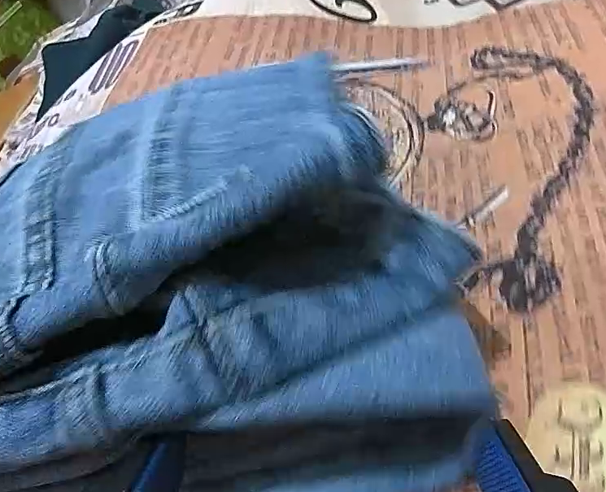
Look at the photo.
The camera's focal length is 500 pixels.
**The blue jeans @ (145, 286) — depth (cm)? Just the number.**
10.0

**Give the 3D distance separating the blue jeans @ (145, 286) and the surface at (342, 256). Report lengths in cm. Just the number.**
4.4

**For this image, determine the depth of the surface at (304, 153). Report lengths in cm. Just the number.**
10.4

